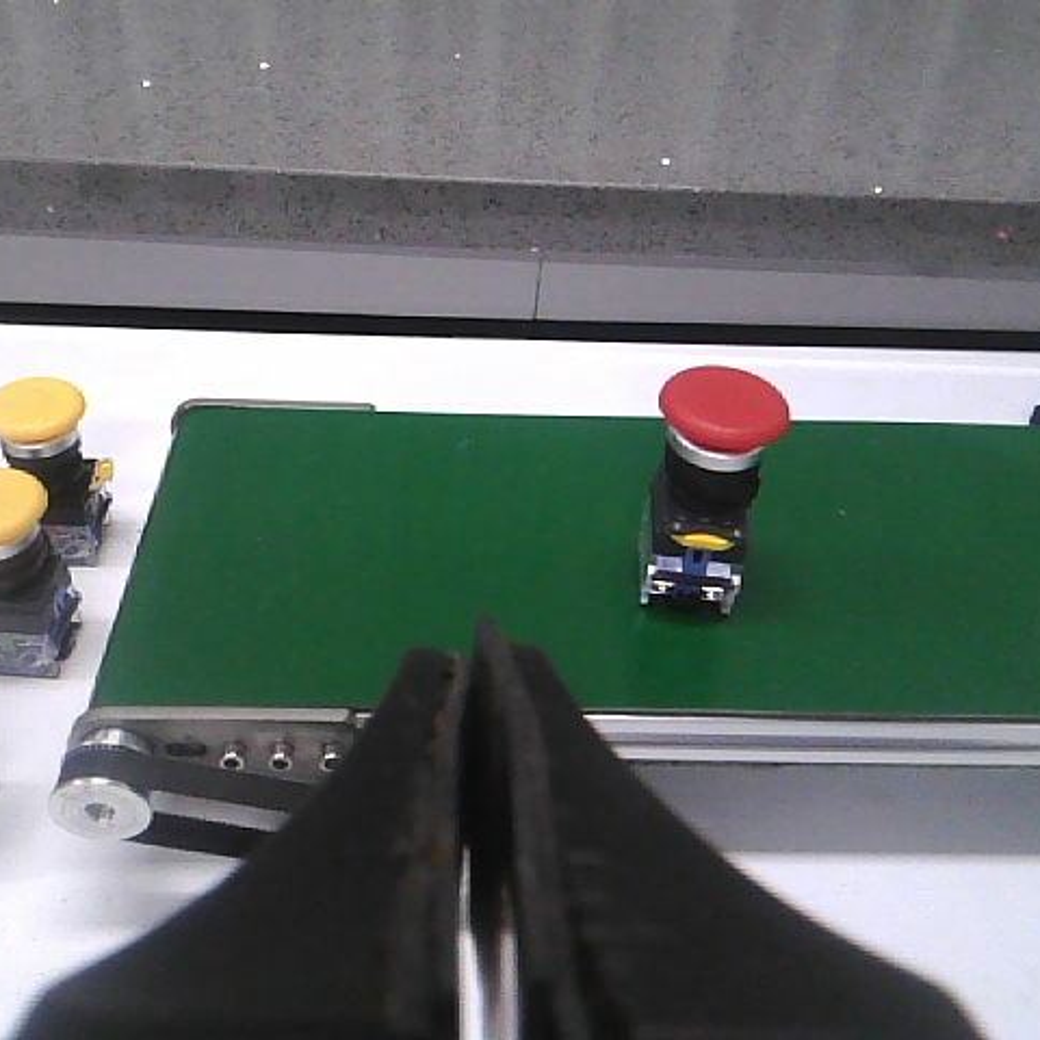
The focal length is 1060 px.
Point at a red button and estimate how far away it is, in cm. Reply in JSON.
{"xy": [722, 410], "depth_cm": 32.8}
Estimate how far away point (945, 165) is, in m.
0.593
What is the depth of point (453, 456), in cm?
41.2
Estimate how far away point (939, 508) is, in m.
0.401
